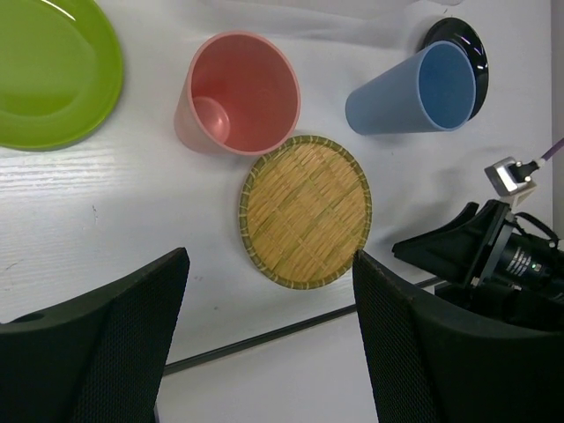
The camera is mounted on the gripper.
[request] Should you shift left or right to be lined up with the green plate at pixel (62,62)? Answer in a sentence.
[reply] To line up with the green plate at pixel (62,62), the gripper must shift left.
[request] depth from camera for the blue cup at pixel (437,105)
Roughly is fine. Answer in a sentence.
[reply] The distance from the camera to the blue cup at pixel (437,105) comes out to 39 cm.
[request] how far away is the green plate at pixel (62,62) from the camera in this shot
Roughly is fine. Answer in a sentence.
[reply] By my estimate, the green plate at pixel (62,62) is 30 cm from the camera.
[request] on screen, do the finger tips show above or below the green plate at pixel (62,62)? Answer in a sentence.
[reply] In the image, the finger tips are below the green plate at pixel (62,62).
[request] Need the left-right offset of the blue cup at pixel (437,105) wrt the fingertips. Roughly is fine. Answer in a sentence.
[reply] The arm's lateral step to align the jaws with the blue cup at pixel (437,105) is 18 cm to the right.
